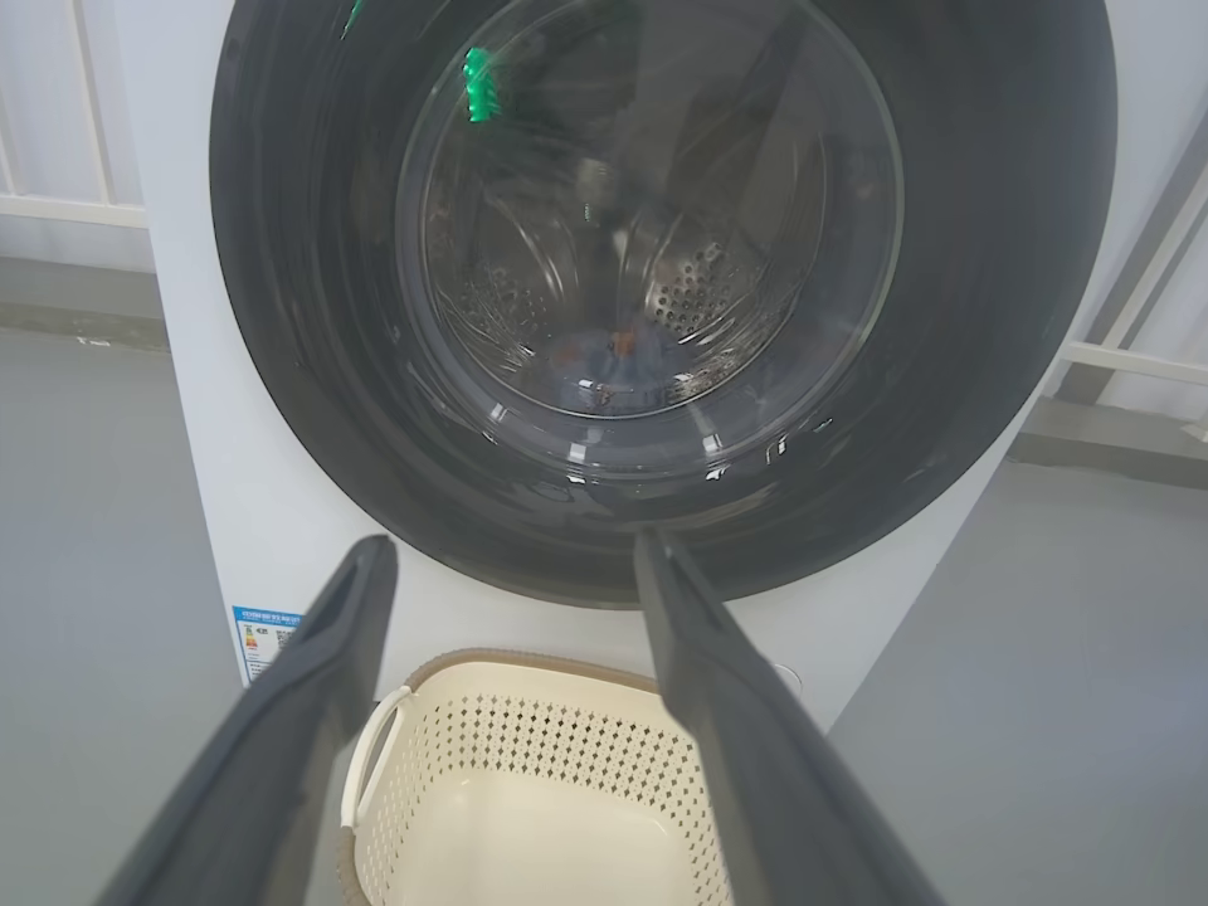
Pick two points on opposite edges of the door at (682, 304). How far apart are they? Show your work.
True span ~ 46.1 cm
Edge pixels: (232, 304), (1075, 304)
Apparent span = 1075 - 232 = 843 px
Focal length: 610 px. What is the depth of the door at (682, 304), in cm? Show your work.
Distance = focal length * true span / apparent span = 610 * 46.1 / 843 = 33.4 cm
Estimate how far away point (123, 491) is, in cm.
79.7
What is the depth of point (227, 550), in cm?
49.0
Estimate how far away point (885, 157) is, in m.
0.319
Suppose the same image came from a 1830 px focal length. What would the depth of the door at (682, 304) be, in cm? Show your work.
Distance = focal length * true span / apparent span = 1830 * 46.1 / 843 = 100.1 cm
